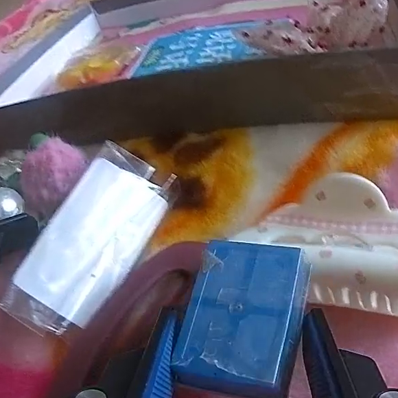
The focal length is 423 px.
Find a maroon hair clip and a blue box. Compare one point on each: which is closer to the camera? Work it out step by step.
Maroon hair clip: pixel (136, 301), depth ~ 14.8 cm
Blue box: pixel (242, 318), depth ~ 10.6 cm
Compare the depths: 10.6 < 14.8
Closer: blue box
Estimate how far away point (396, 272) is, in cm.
11.9
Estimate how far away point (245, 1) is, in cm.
36.3
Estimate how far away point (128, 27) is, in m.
0.40
